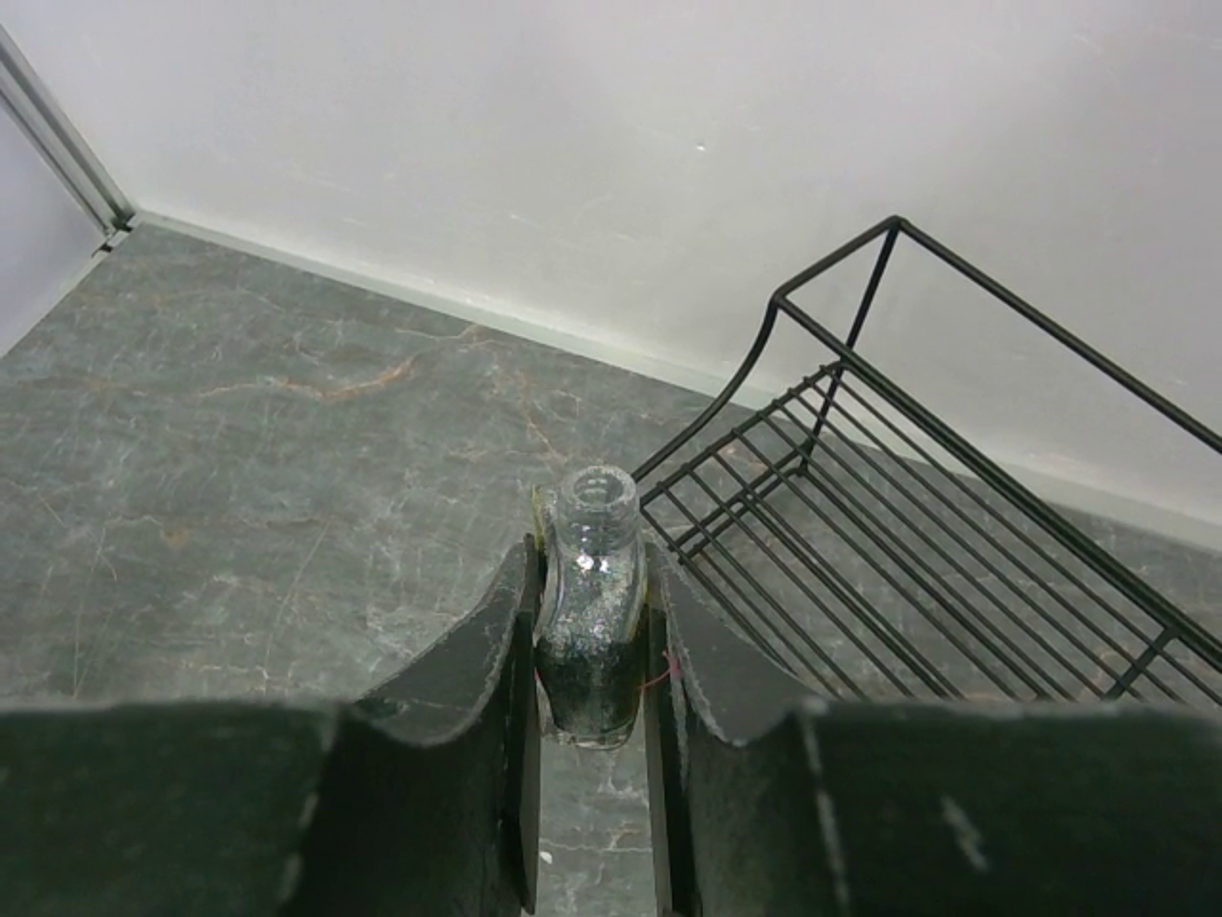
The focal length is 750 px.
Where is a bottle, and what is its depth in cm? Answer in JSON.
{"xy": [589, 640], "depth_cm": 11.6}
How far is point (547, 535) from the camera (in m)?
0.128
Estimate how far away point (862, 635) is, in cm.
49.7
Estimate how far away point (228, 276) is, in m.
0.689
